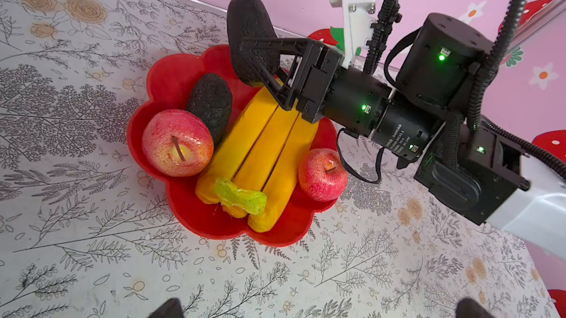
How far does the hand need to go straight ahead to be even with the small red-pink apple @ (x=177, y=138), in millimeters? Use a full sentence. The approach depth from the fingertips to the small red-pink apple @ (x=177, y=138) is about 174 millimeters.
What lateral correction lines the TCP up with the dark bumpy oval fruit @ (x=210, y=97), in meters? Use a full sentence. The off-center distance of the dark bumpy oval fruit @ (x=210, y=97) from the gripper centerline is 0.128 meters left.
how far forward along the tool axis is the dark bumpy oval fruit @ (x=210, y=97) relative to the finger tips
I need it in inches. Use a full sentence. Depth-wise, along the approach, the dark bumpy oval fruit @ (x=210, y=97) lies in front of the fingers by 10.2 inches.
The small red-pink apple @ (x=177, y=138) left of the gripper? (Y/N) Y
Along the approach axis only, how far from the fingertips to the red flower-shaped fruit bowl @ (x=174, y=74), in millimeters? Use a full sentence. Projected onto the approach axis, the distance from the fingertips to the red flower-shaped fruit bowl @ (x=174, y=74) comes to 268 millimeters.
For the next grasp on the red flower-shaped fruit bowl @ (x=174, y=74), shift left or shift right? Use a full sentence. The red flower-shaped fruit bowl @ (x=174, y=74) is positioned to the gripper's left.
